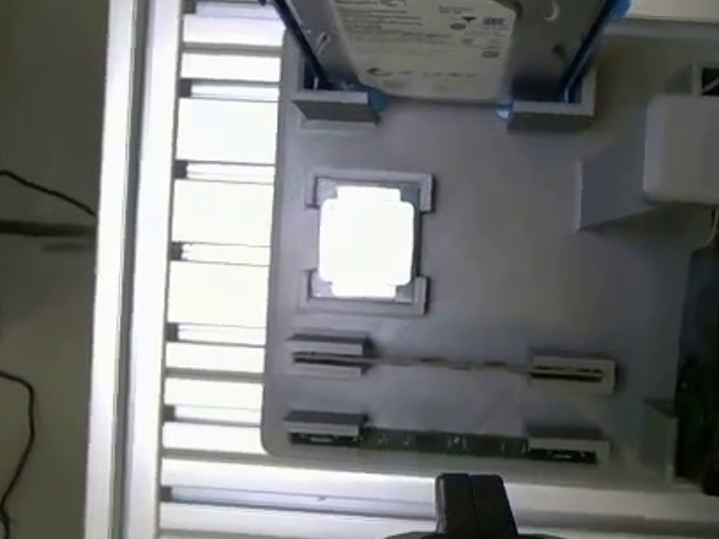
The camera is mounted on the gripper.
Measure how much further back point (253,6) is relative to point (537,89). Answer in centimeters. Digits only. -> 6
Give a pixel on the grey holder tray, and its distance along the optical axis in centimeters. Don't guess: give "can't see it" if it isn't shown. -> (559,294), 32 cm
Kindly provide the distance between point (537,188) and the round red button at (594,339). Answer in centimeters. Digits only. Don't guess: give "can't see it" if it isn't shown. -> can't see it
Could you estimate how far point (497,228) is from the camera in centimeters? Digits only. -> 32
